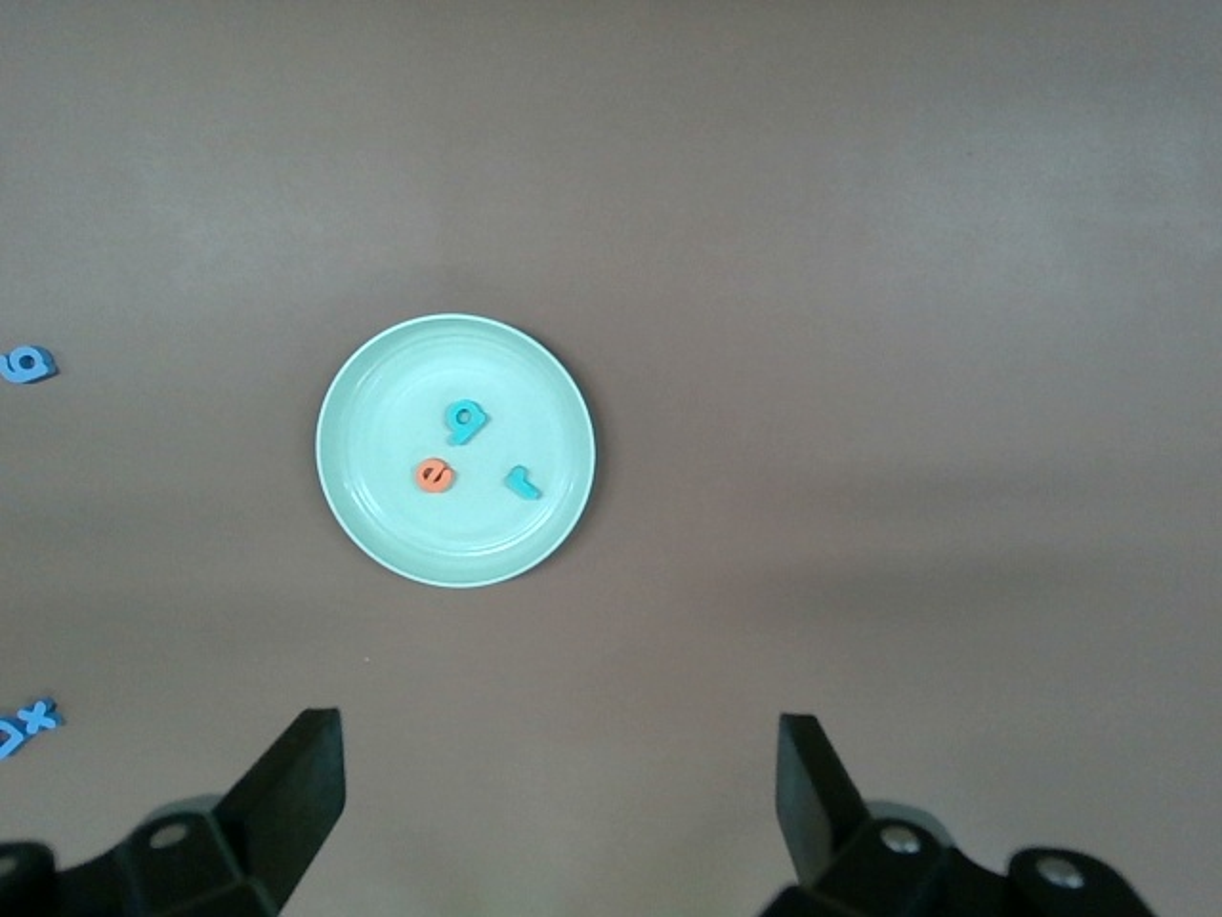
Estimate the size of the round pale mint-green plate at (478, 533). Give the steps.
Physical span ~ 19.8 cm
Edge pixels: (317, 451), (594, 451)
Span in pixels = 594 - 317 = 277 px
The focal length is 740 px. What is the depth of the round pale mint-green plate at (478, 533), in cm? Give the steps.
Distance from the camera = focal length * physical span / span in pixels = 740 * 19.8 / 277 = 52.9 cm
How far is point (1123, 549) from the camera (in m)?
0.570
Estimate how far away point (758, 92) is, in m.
0.509
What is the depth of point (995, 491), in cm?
56.2
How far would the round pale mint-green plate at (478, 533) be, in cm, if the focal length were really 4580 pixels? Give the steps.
Distance from the camera = focal length * physical span / span in pixels = 4580 * 19.8 / 277 = 327.4 cm
